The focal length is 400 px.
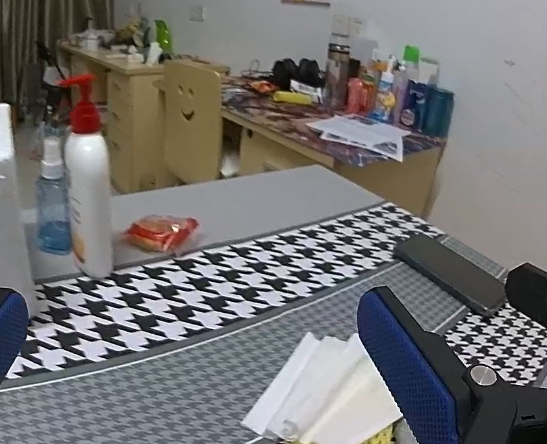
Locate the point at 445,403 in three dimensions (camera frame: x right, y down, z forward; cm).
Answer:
(3.8, 3.8, 7.3)

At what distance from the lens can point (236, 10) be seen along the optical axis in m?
1.822

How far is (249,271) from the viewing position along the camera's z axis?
1.409 feet

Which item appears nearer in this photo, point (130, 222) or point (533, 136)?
point (130, 222)

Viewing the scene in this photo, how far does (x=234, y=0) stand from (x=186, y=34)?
1.841 ft

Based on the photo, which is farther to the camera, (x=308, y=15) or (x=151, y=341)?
(x=308, y=15)

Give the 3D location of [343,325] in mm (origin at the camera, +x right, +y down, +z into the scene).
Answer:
(70, 100, 375)

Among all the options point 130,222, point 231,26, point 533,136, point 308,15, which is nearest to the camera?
point 130,222

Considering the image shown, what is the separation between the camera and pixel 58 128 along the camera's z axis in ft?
7.155

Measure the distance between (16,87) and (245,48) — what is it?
2387 mm

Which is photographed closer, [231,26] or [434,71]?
[434,71]

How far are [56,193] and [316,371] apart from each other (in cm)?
30.0

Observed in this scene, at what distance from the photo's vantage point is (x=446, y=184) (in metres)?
1.229

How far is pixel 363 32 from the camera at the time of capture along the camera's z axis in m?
1.317

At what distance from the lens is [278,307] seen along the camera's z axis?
1.270 feet

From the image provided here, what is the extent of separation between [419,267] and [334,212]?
0.168 meters

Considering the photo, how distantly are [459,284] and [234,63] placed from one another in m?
1.788

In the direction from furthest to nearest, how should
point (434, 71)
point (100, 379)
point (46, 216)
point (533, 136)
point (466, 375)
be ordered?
point (434, 71), point (533, 136), point (46, 216), point (100, 379), point (466, 375)

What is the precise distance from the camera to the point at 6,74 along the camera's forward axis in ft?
9.048

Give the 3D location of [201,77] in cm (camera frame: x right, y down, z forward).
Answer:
(-20.4, -42.5, 111.1)

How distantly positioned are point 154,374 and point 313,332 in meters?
0.148

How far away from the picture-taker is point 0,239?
0.778ft

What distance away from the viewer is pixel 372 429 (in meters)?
0.235
